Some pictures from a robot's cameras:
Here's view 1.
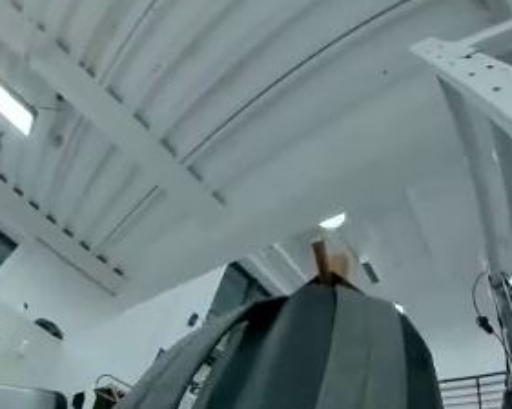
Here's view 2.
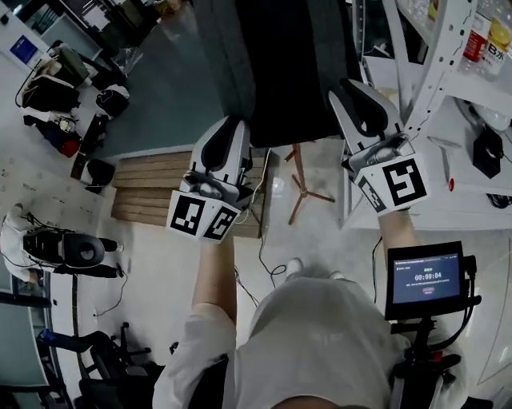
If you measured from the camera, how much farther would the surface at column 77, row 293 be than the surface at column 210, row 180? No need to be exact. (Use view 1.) Approx. 0.8 m
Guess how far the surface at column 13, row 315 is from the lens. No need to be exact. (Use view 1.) Approx. 1.8 m
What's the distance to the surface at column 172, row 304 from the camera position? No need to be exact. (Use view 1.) Approx. 3.6 m
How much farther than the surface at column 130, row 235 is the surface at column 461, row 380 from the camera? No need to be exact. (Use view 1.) Approx. 1.6 m
